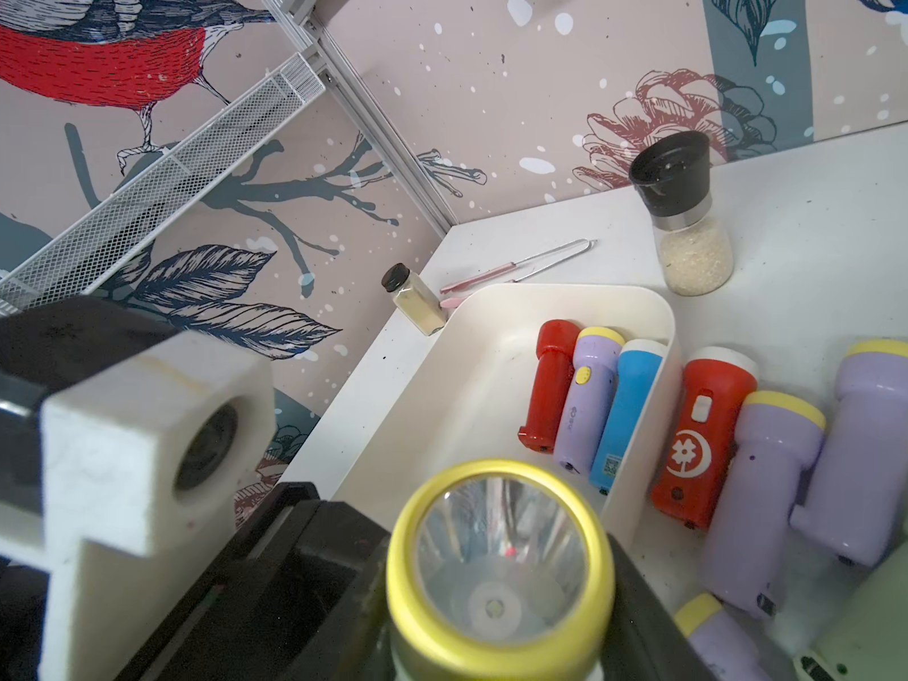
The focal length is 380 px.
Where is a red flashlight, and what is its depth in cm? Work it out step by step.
Position in the image: (722, 372)
Edges: (673, 516), (730, 349)
Apparent span = √((730 - 673)² + (516 - 349)²) = 176 px
True span ≈ 11.6 cm
Distance from the camera = focal length · true span / apparent span = 380 · 11.6 / 176 = 25.0 cm
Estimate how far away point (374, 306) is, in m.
0.760
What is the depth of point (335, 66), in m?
0.661
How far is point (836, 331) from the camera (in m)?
0.288
